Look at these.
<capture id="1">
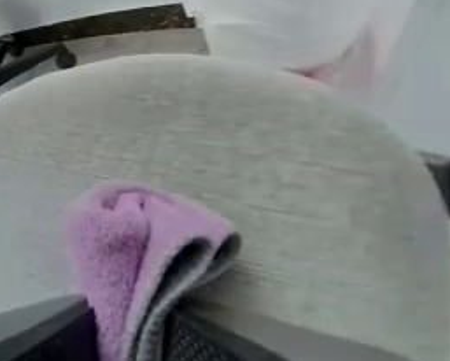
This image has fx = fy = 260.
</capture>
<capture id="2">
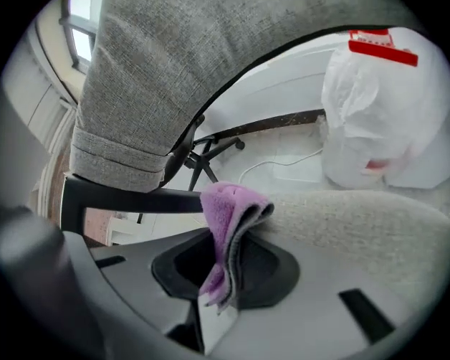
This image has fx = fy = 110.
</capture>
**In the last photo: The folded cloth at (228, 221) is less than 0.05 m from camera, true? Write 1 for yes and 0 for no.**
0

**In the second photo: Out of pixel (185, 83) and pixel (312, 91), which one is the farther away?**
Pixel (312, 91)

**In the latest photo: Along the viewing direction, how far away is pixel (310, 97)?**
0.370 m

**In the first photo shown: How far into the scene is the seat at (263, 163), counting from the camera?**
0.142 m

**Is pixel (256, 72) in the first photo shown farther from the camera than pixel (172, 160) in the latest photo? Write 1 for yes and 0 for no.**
0

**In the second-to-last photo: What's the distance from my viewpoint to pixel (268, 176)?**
0.139 m

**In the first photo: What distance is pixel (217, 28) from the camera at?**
0.333 m

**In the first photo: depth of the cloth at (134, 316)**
0.087 m

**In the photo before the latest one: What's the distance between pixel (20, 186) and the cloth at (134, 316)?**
0.127 m

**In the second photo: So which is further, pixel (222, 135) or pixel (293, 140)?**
Pixel (222, 135)

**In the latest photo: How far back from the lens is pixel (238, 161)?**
0.803 m

